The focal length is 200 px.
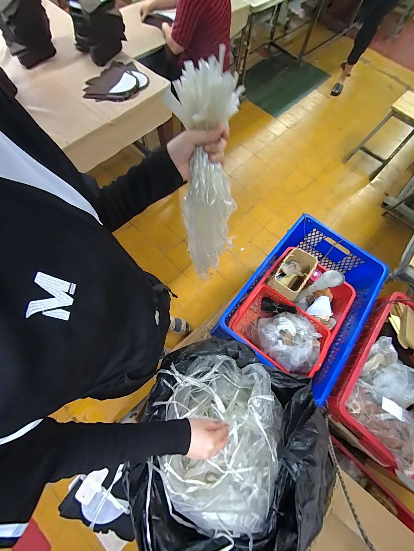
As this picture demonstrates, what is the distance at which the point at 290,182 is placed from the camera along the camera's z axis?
186.8cm

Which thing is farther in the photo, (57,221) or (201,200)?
(201,200)

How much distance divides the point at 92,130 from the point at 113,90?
0.800ft

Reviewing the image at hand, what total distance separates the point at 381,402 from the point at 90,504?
3.361ft

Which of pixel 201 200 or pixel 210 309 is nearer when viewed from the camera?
pixel 201 200

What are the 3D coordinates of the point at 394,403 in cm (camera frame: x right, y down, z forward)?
(64.6, 44.3, 69.8)

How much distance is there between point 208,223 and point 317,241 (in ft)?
2.868

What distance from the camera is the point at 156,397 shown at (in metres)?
0.567

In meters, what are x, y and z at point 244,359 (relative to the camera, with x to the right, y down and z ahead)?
(0.117, 0.262, 0.629)

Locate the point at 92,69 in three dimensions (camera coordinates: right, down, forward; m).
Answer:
(-0.624, -1.121, 1.101)

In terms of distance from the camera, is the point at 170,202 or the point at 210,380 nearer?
the point at 210,380

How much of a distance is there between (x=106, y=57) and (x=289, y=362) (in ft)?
5.897

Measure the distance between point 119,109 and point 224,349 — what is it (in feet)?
4.184

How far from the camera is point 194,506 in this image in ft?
1.491

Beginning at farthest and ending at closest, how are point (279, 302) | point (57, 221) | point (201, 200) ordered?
1. point (279, 302)
2. point (201, 200)
3. point (57, 221)

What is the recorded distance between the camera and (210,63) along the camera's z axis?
0.286 metres

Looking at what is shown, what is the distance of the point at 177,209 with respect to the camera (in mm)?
1702

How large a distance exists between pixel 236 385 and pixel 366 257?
910 mm

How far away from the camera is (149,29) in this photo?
132.1 centimetres

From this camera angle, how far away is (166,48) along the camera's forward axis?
1305 millimetres

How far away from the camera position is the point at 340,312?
3.374 ft

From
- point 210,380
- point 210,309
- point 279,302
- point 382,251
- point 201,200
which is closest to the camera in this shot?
point 201,200

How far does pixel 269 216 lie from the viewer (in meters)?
1.773
